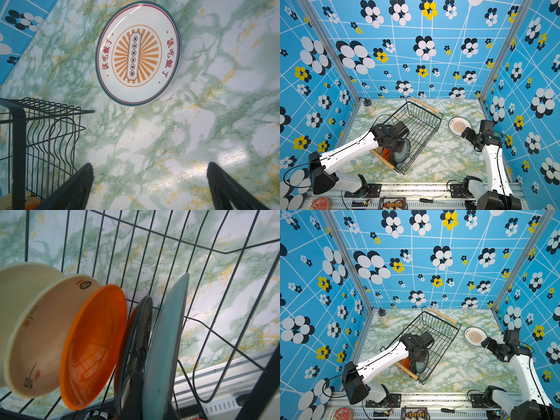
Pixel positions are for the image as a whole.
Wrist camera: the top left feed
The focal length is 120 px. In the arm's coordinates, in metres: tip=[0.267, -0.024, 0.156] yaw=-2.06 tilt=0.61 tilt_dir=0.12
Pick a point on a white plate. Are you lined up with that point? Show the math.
White plate: at (138, 54)
Spot straight below the gripper: (175, 130)
Gap right in the picture ≈ -0.066 m
Gap up in the picture ≈ 0.139 m
Picture right, in the arm's axes = (cos(yaw), sin(yaw)) = (cos(-2.06), sin(-2.06)) = (-0.470, -0.883)
Picture up, in the arm's axes = (-sin(yaw), cos(yaw)) = (0.883, -0.470)
Move = gap right × picture right + gap up × picture up = -0.066 × (-0.470, -0.883) + 0.139 × (0.883, -0.470) = (0.154, -0.007) m
Target = tip + move = (0.267, -0.024) + (0.154, -0.007) = (0.421, -0.031) m
Length of the move = √(0.154² + (-0.007)²) = 0.154 m
Lined up (within 0.02 m)? 0.154 ≥ 0.02, so no
